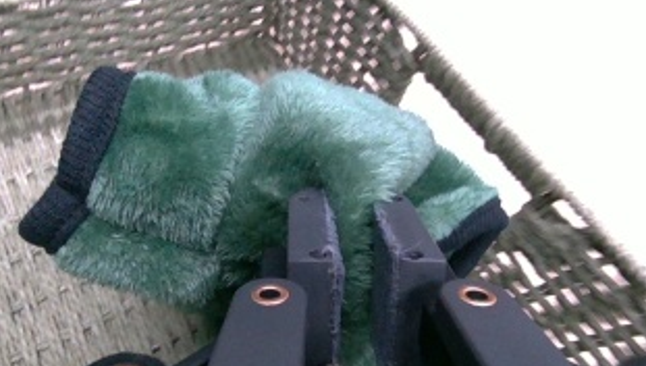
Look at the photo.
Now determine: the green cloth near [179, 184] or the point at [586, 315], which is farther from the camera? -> the point at [586, 315]
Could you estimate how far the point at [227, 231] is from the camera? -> roughly 12.1 centimeters
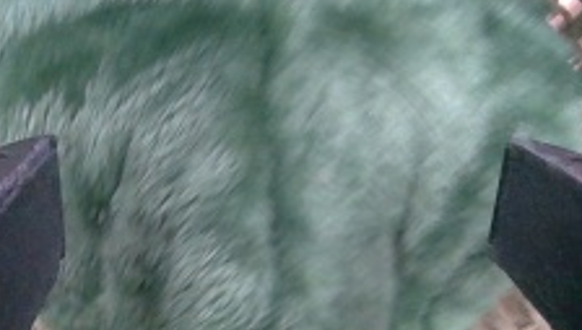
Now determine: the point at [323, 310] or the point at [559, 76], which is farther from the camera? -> the point at [559, 76]
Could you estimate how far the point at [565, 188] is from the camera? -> roughly 8.6 centimeters
